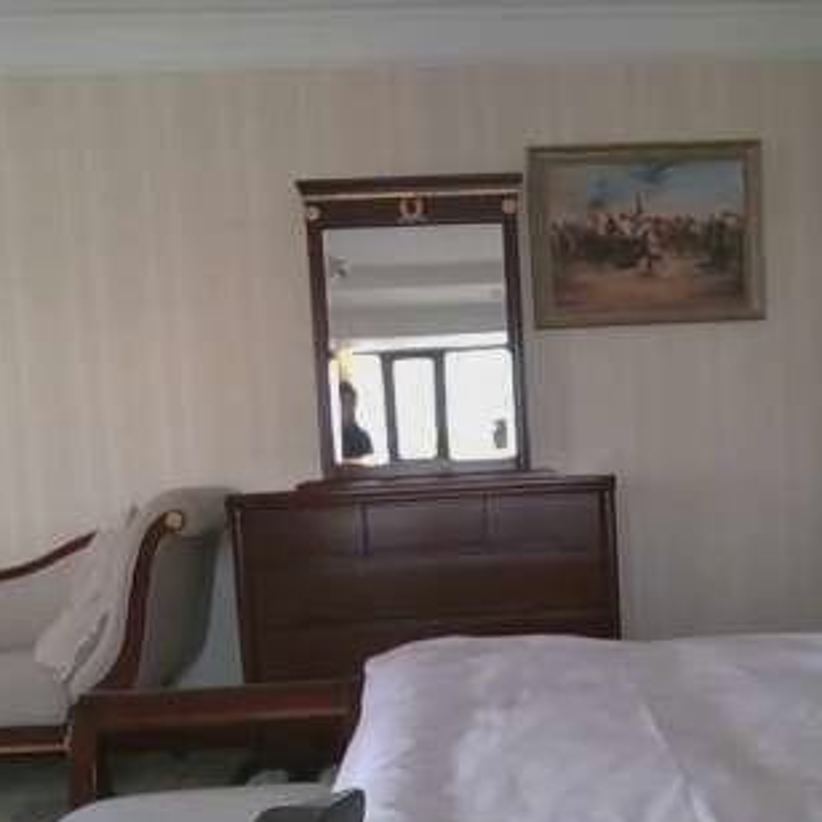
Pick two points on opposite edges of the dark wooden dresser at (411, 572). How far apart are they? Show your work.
Real size ≈ 114.1 cm
Edge pixels: (238, 588), (615, 554)
Size in the image = √((615 − 238)² + (588 − 554)²) = 379 px
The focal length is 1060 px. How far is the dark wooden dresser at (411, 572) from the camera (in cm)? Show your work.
Depth = focal length × real size ÷ size in the image = 1060 × 114.1 ÷ 379 = 319.1 cm
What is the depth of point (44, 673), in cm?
295.1
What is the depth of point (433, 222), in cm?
350.4
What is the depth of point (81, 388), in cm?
350.2
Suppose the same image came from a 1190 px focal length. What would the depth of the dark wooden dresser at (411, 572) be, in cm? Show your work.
Depth = focal length × real size ÷ size in the image = 1190 × 114.1 ÷ 379 = 358.3 cm
